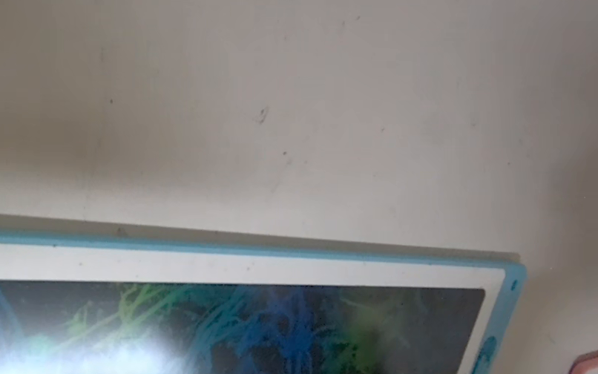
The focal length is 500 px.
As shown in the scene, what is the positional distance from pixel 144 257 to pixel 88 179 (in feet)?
0.090

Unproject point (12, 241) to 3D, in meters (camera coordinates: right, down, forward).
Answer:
(-0.073, 0.012, 0.114)

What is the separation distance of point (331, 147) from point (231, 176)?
3.8cm

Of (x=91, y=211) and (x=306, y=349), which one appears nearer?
(x=91, y=211)

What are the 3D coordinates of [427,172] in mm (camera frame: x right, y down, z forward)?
(45, -3, 211)

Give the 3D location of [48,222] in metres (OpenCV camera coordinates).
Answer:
(-0.066, 0.008, 0.121)

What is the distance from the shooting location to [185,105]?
0.142 metres

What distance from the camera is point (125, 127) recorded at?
132 mm

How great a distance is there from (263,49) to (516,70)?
11.5 centimetres

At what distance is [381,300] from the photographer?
0.208m

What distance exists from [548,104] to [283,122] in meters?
0.131

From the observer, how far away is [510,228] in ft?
0.831

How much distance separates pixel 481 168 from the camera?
0.230m

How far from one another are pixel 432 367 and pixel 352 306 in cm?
6.6

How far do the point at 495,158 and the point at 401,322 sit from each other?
0.236 ft

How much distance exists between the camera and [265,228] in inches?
6.62

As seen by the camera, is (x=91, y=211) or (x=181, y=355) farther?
(x=181, y=355)

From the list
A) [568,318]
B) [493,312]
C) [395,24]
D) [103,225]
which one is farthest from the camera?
[568,318]

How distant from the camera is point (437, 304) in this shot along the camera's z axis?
0.231 meters

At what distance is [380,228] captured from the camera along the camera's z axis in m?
0.203

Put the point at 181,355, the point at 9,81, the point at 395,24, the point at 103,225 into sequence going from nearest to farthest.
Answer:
the point at 9,81 → the point at 103,225 → the point at 181,355 → the point at 395,24

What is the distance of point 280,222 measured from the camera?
0.563 feet

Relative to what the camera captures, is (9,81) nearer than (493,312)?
Yes
